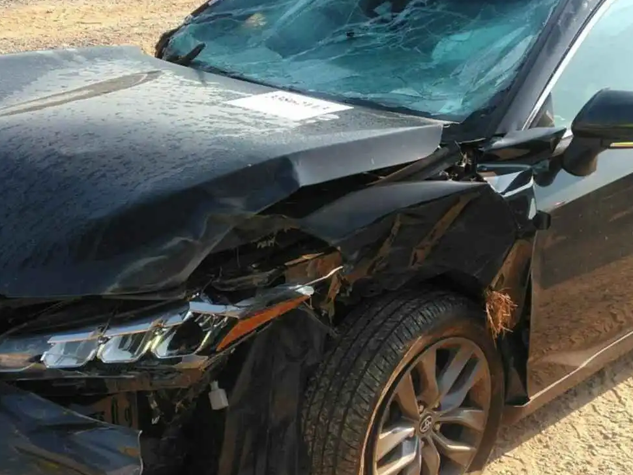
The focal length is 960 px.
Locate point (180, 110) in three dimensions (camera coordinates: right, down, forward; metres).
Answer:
(-0.40, -0.37, 2.83)

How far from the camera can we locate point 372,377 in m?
2.50

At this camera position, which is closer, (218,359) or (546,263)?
(218,359)

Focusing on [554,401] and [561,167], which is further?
[554,401]

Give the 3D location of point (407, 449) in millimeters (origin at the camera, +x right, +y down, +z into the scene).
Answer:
(258, 599, 2719)

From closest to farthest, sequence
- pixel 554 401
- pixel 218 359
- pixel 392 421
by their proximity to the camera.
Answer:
pixel 218 359
pixel 392 421
pixel 554 401

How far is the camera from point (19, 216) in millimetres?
2336

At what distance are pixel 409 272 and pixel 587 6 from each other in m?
1.23

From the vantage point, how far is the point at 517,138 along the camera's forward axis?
2872mm

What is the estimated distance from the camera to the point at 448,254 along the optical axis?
2632mm

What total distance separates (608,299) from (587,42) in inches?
33.7

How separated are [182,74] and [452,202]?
1.24m

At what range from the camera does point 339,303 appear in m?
2.62

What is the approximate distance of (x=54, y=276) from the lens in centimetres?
219

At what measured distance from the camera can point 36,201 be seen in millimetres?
2366

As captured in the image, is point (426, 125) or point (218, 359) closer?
point (218, 359)

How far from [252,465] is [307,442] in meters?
0.16

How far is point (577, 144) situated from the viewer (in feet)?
9.52

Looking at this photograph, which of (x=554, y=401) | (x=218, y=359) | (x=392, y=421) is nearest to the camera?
(x=218, y=359)

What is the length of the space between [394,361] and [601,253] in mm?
956

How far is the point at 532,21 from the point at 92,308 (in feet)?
5.78

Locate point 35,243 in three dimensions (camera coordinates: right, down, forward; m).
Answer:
(-0.66, 0.01, 2.26)

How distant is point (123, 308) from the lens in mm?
2222
